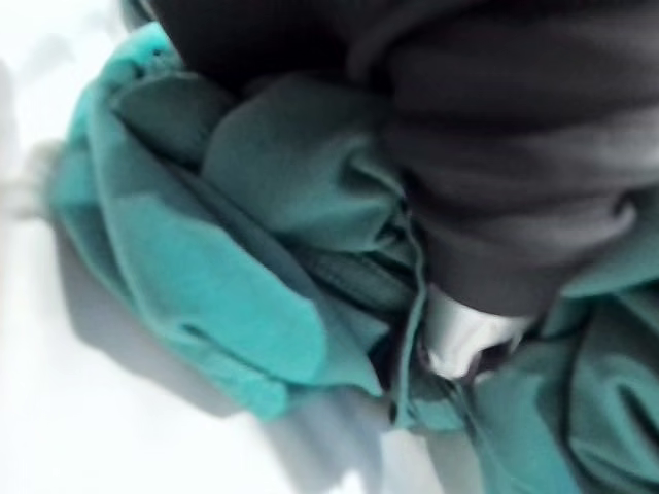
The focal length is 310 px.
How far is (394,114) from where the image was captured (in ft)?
0.190

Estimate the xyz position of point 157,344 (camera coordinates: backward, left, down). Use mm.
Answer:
(-93, 54, 27)

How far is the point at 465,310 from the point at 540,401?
0.130ft

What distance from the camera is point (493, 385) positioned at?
0.292 ft

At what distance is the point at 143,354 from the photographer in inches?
3.60

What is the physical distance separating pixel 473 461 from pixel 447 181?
12.0cm

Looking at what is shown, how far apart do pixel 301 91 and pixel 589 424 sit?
10.6cm

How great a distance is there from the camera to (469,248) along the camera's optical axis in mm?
61

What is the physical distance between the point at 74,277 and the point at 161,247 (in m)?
0.038

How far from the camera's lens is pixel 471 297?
68 mm

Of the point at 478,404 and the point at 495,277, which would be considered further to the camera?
the point at 478,404

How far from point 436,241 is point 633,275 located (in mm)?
38

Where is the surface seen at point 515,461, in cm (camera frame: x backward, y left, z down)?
(-9.2, -5.2, 6.1)

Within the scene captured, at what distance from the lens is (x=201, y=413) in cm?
9.1

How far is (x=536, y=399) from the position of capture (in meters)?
0.083

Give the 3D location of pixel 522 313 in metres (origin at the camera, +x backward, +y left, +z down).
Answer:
(-0.068, -0.040, 0.013)

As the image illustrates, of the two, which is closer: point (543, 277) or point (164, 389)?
point (543, 277)

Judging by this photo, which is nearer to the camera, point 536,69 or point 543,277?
point 536,69

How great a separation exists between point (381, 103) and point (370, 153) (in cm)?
1.0

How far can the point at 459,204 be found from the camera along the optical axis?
0.182 feet

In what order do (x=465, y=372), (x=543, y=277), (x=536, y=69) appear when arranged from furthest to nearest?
1. (x=465, y=372)
2. (x=543, y=277)
3. (x=536, y=69)

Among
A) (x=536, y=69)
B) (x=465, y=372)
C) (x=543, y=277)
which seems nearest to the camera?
(x=536, y=69)

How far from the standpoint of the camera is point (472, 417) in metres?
0.096
